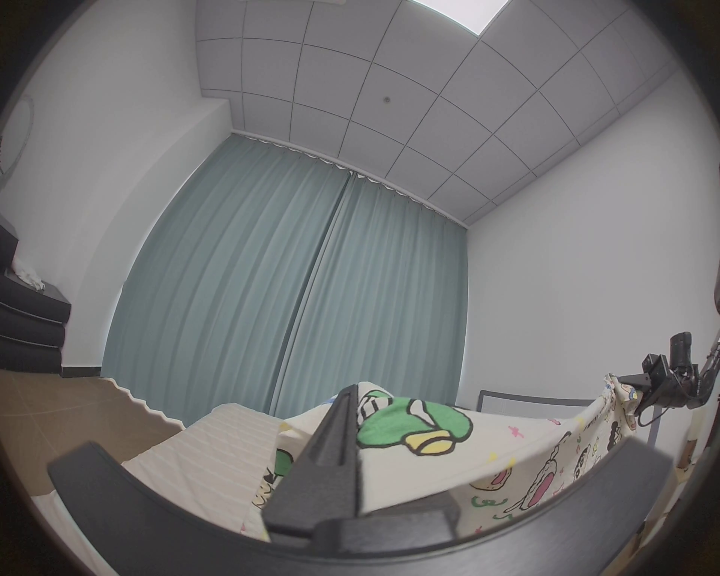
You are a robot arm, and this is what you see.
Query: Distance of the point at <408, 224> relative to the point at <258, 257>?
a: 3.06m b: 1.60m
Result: b
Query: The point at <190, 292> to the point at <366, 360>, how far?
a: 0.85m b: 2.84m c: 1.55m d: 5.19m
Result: c
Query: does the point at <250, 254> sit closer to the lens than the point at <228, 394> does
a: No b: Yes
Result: a
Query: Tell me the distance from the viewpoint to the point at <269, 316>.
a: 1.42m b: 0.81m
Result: a
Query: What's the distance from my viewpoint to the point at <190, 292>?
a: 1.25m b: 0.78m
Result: a
